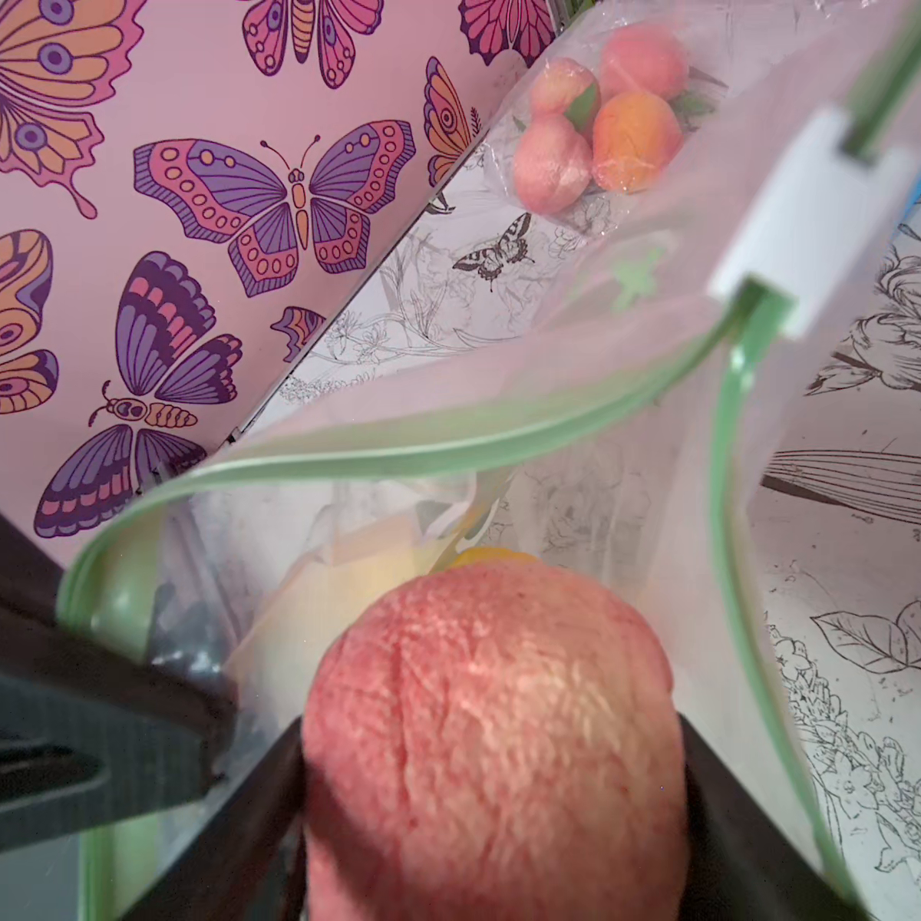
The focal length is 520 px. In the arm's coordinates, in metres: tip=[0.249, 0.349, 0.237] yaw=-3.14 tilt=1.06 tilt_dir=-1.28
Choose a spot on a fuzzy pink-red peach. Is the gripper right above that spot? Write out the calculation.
Fuzzy pink-red peach: pixel (493, 734)
Going straight down, the gripper lands at: (490, 748)
Offset right in the image ≈ 0.014 m
Offset up in the image ≈ 0.000 m
Image right, in the arm's axes = (cos(yaw), sin(yaw)) = (cos(-3.14), sin(-3.14)) = (-1.000, -0.002)
Image up, in the arm's axes = (-sin(yaw), cos(yaw)) = (0.002, -1.000)
Move = offset right · image right + offset up · image up = 0.014 · (-1.000, -0.002) + 0.000 · (0.002, -1.000) = (-0.014, 0.000) m
Goal = tip + move = (0.249, 0.349) + (-0.014, 0.000) = (0.235, 0.349) m
Distance to move = √((-0.014)² + 0.000²) = 0.014 m
Lined up (within 0.02 m)? 0.014 < 0.02, so yes
